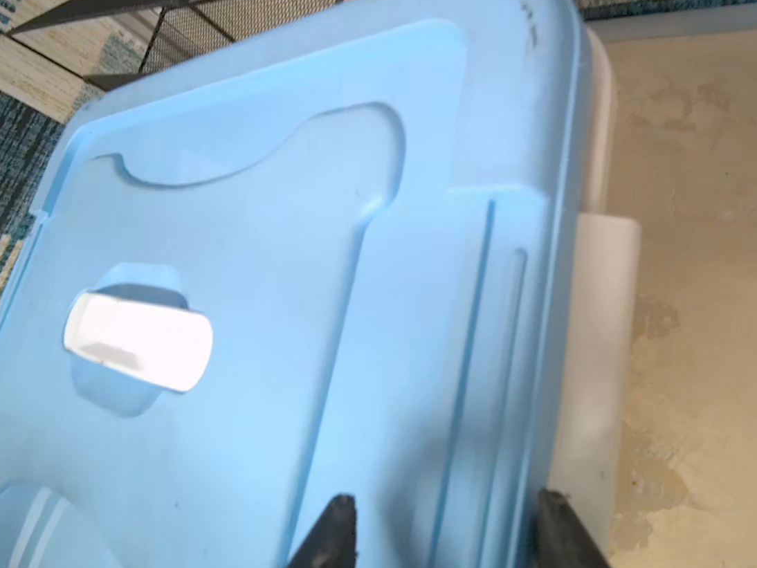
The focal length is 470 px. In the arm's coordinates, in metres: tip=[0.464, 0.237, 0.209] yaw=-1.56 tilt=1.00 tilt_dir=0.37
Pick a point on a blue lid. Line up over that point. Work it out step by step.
Blue lid: at (326, 187)
Going straight down, the gripper lands at: (448, 526)
Error right in the picture ≈ -0.042 m
Error up in the picture ≈ 0.089 m
Picture right, in the arm's axes = (cos(yaw), sin(yaw)) = (cos(-1.56), sin(-1.56)) = (0.011, -1.000)
Picture up, in the arm's axes = (-sin(yaw), cos(yaw)) = (1.000, 0.011)
Move = error right · picture right + error up · picture up = -0.042 · (0.011, -1.000) + 0.089 · (1.000, 0.011) = (0.089, 0.043) m
Goal = tip + move = (0.464, 0.237) + (0.089, 0.043) = (0.553, 0.280) m
Distance to move = √(0.089² + 0.043²) = 0.099 m
Lined up already (within 0.02 m)? 0.099 ≥ 0.02, so no
